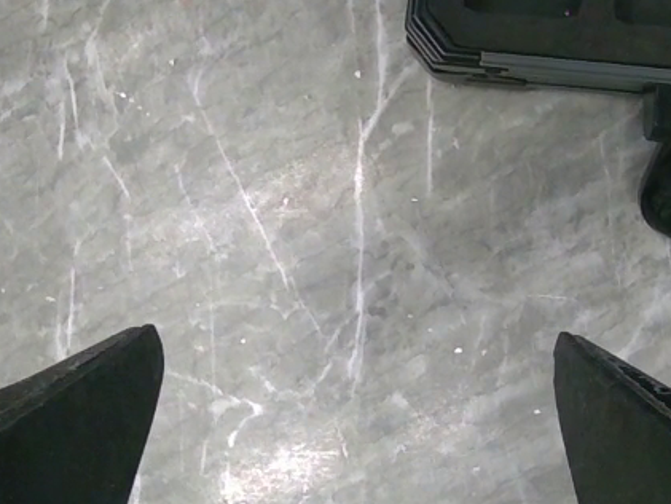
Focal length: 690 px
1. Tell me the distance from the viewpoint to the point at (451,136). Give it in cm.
approximately 29.0 cm
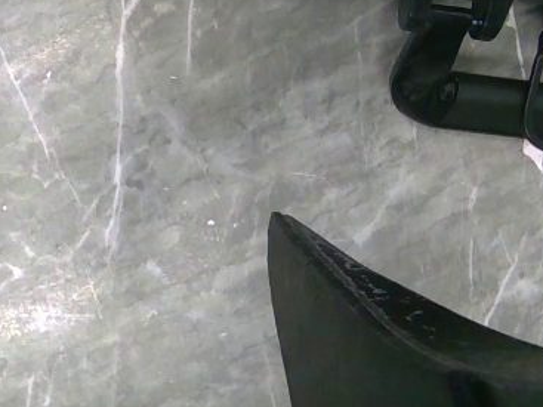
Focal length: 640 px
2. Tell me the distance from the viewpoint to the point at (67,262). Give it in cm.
approximately 29.1 cm
